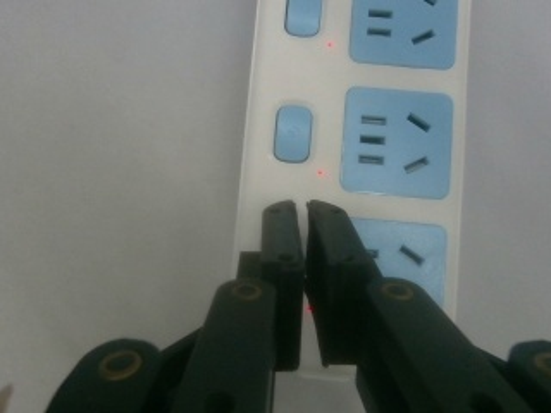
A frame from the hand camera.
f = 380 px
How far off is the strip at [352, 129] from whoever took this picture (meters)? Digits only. 0.12
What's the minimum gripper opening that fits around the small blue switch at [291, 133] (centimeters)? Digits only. 1
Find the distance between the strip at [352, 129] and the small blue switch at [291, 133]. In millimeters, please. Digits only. 19
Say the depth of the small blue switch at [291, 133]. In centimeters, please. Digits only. 12
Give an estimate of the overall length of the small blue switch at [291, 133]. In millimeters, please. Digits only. 19
